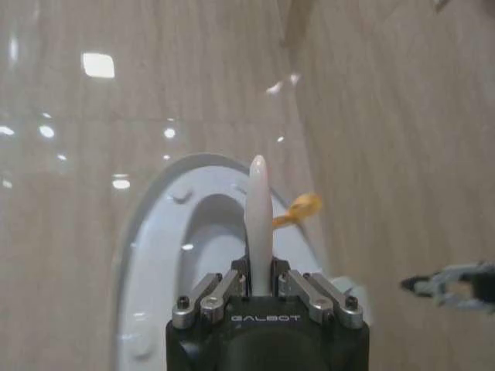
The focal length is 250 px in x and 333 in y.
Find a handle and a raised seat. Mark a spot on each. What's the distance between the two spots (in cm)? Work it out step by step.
Handle: at (258, 224), depth: about 17.9 cm
Raised seat: at (155, 256), depth: about 41.5 cm
Offset across the image: about 17.4 cm
Depth offset = 41.5 - 17.9 = 23.6 cm
Distance = sqrt(offset across the image^2 + depth offset^2) = sqrt(17.4^2 + 23.6^2) = 29.3 cm
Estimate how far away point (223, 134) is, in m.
0.935
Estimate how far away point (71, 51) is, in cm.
84.6
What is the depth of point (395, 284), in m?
0.661
